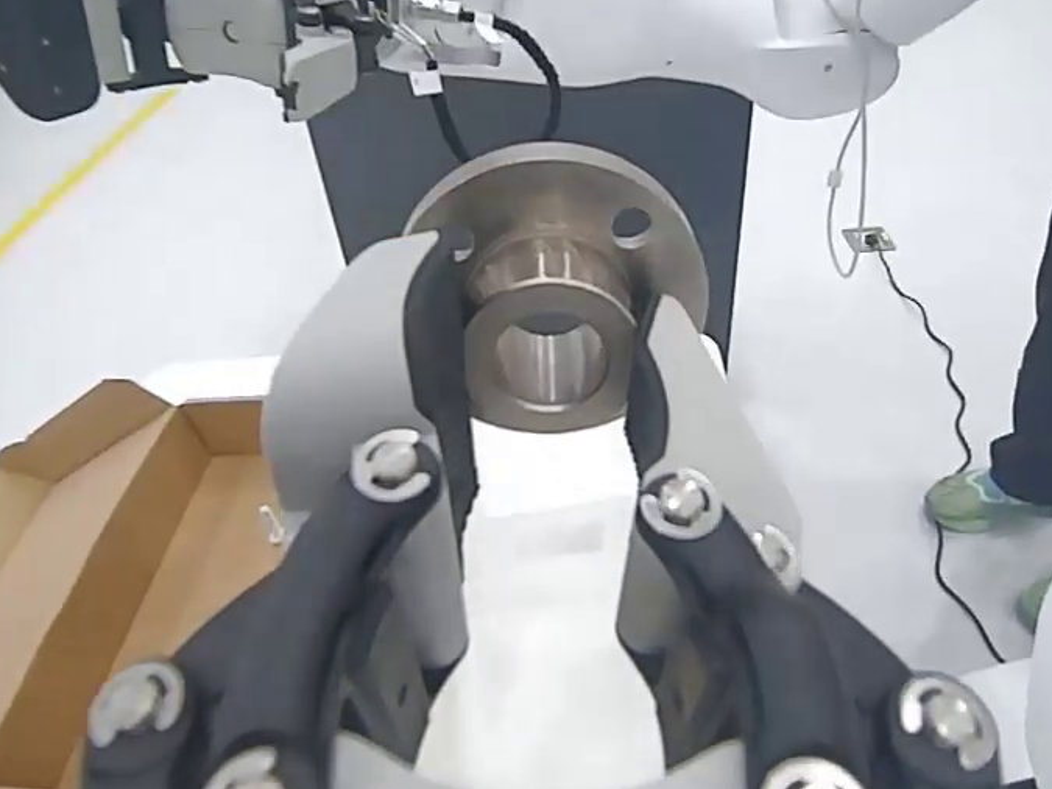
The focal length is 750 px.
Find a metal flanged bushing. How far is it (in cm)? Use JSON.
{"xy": [571, 231], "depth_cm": 13.8}
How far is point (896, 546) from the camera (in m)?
1.378
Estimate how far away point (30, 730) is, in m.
0.447
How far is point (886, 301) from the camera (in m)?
1.956
